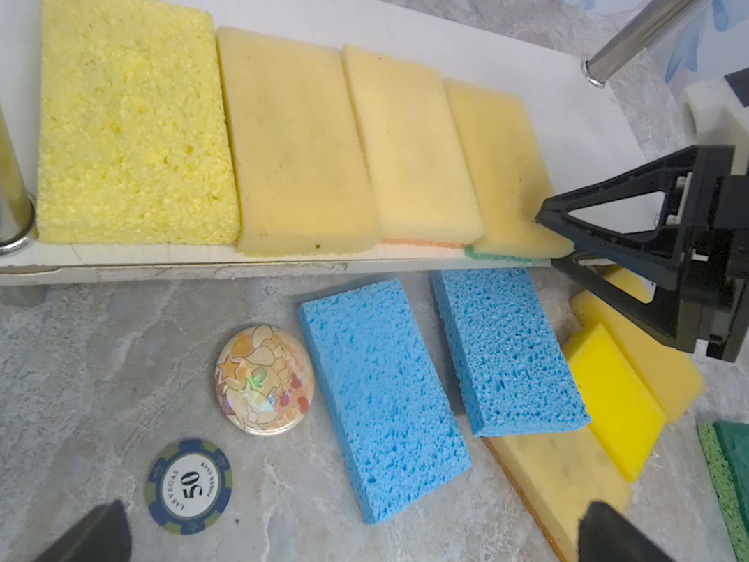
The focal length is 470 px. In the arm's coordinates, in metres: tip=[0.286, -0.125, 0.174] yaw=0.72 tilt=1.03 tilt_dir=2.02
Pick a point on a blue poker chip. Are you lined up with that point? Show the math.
Blue poker chip: at (188, 488)
Spot straight below the gripper: (208, 538)
Error right in the picture ≈ -0.013 m
Error up in the picture ≈ 0.020 m
Picture right, in the arm's axes = (cos(yaw), sin(yaw)) = (cos(0.72), sin(0.72)) = (0.752, 0.659)
Picture up, in the arm's axes = (-sin(yaw), cos(yaw)) = (-0.659, 0.752)
Move = error right · picture right + error up · picture up = -0.013 · (0.752, 0.659) + 0.020 · (-0.659, 0.752) = (-0.023, 0.006) m
Target = tip + move = (0.286, -0.125) + (-0.023, 0.006) = (0.263, -0.119) m
Distance to move = √((-0.023)² + 0.006²) = 0.024 m
Lined up (within 0.02 m)? 0.024 ≥ 0.02, so no
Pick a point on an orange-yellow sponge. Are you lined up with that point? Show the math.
Orange-yellow sponge: at (137, 159)
Spot straight below the gripper: (208, 538)
Error right in the picture ≈ -0.062 m
Error up in the picture ≈ 0.131 m
Picture right, in the arm's axes = (cos(yaw), sin(yaw)) = (cos(0.72), sin(0.72)) = (0.752, 0.659)
Picture up, in the arm's axes = (-sin(yaw), cos(yaw)) = (-0.659, 0.752)
Move = error right · picture right + error up · picture up = -0.062 · (0.752, 0.659) + 0.131 · (-0.659, 0.752) = (-0.133, 0.058) m
Target = tip + move = (0.286, -0.125) + (-0.133, 0.058) = (0.153, -0.067) m
Distance to move = √((-0.133)² + 0.058²) = 0.145 m
Lined up (within 0.02 m)? 0.145 ≥ 0.02, so no
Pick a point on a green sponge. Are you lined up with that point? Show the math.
Green sponge: at (719, 468)
Spot straight below the gripper: (208, 538)
Error right in the picture ≈ 0.411 m
Error up in the picture ≈ 0.045 m
Picture right, in the arm's axes = (cos(yaw), sin(yaw)) = (cos(0.72), sin(0.72)) = (0.752, 0.659)
Picture up, in the arm's axes = (-sin(yaw), cos(yaw)) = (-0.659, 0.752)
Move = error right · picture right + error up · picture up = 0.411 · (0.752, 0.659) + 0.045 · (-0.659, 0.752) = (0.279, 0.305) m
Target = tip + move = (0.286, -0.125) + (0.279, 0.305) = (0.565, 0.180) m
Distance to move = √(0.279² + 0.305²) = 0.413 m
Lined up (within 0.02 m)? 0.413 ≥ 0.02, so no
